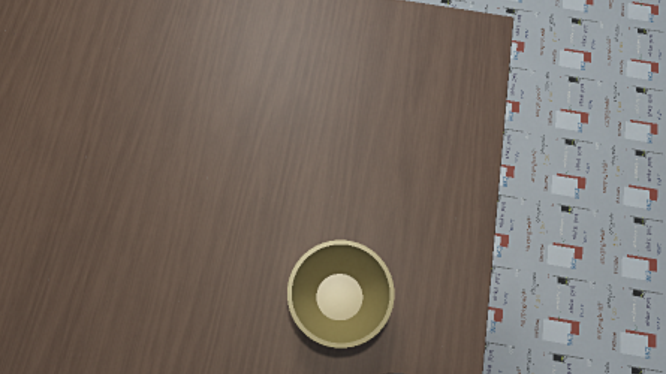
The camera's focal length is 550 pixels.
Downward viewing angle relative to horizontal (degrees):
73 deg
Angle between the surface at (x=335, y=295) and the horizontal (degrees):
0 deg
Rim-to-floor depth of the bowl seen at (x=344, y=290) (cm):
4.6 centimetres
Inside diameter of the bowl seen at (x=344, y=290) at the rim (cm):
11.2 centimetres
